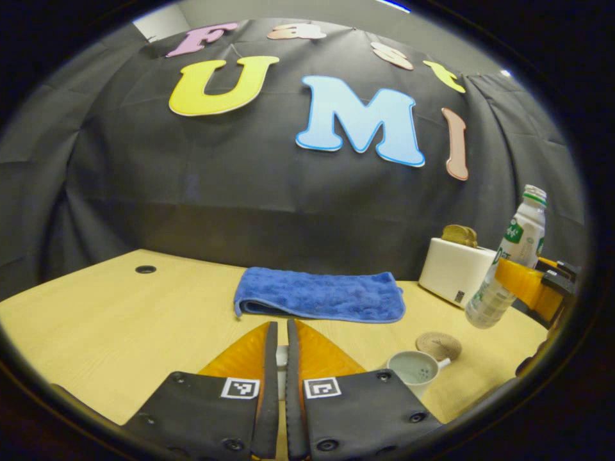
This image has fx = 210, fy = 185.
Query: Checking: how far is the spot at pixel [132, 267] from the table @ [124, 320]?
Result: 290 millimetres
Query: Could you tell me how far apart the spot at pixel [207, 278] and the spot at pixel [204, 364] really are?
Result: 324 millimetres
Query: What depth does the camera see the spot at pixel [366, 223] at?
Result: 596 millimetres
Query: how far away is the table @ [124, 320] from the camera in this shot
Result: 204 millimetres
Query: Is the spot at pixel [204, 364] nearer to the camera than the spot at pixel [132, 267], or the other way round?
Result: the spot at pixel [204, 364]
